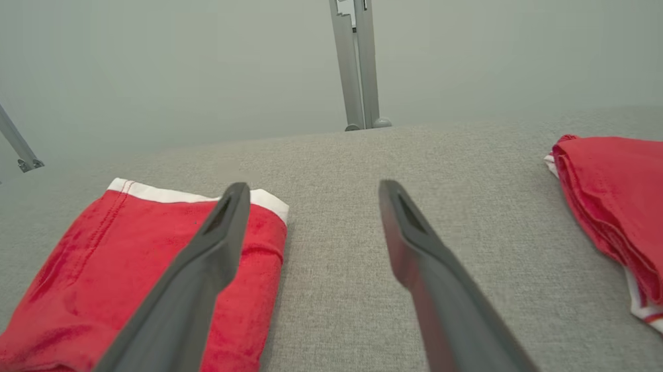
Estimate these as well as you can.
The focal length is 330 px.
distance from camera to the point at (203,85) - 71.9 cm.
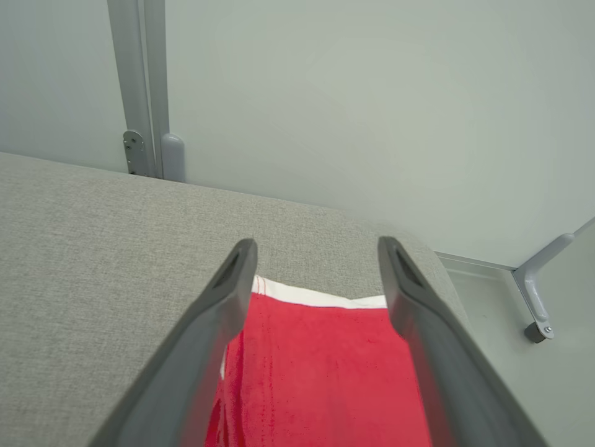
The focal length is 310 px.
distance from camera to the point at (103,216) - 27.4 cm.
